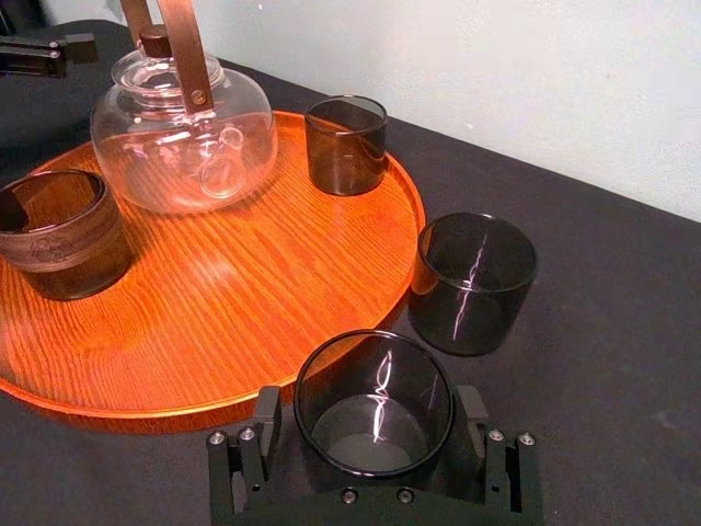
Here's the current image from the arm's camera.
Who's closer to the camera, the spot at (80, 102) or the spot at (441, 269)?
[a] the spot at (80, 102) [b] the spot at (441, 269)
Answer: b
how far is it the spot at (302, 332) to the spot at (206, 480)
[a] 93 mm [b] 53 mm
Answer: a
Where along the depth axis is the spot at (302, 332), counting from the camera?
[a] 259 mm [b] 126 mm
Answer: a
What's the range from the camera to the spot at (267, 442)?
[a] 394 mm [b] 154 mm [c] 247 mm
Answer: b
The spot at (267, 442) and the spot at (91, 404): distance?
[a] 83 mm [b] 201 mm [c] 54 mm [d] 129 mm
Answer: d
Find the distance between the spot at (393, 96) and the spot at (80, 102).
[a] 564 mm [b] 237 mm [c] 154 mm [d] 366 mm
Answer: d
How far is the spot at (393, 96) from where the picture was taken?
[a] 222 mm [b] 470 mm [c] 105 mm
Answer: b
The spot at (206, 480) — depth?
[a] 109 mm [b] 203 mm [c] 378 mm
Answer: b
